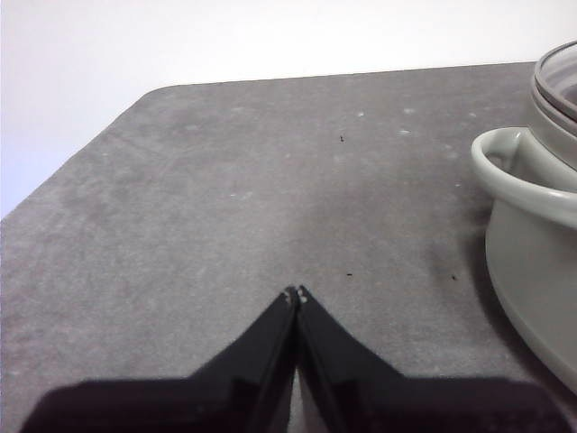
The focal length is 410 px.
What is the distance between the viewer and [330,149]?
19.15 inches

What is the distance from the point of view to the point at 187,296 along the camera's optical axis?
29.9 centimetres

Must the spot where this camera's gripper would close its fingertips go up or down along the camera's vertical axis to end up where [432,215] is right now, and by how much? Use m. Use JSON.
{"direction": "up", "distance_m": 0.031}

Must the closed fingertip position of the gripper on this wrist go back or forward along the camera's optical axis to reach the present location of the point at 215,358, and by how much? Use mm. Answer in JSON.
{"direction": "back", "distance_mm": 37}

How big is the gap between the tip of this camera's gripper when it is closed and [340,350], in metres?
0.036

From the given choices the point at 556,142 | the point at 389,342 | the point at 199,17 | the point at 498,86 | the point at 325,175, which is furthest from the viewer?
the point at 199,17

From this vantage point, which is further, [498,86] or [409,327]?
[498,86]

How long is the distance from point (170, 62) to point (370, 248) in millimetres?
594

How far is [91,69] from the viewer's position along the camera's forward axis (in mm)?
761

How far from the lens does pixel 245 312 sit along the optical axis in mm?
282

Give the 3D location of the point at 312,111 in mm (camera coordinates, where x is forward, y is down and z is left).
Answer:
(598, -155, -25)

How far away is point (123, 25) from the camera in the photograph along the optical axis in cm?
72.0

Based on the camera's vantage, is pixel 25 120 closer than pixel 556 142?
No

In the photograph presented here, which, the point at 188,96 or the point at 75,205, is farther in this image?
the point at 188,96

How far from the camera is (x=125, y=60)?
0.750m

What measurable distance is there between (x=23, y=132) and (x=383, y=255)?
805 mm

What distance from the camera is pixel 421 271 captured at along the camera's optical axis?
30.1 cm

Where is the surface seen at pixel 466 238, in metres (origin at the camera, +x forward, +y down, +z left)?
(0.328, 0.017, -0.137)

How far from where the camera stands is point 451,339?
0.821 feet

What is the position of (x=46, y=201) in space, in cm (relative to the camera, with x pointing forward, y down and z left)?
(43.6, -1.7, 26.4)

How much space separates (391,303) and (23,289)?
0.280m

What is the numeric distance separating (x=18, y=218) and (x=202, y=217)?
192 millimetres

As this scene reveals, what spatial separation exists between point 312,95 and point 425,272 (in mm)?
439

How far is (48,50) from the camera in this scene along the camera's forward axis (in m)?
0.743

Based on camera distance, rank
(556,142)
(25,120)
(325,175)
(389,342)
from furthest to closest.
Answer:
(25,120)
(325,175)
(389,342)
(556,142)

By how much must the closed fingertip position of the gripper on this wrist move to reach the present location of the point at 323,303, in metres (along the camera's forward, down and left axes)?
(0.160, 0.030, -0.018)

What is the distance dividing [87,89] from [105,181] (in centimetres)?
41.4
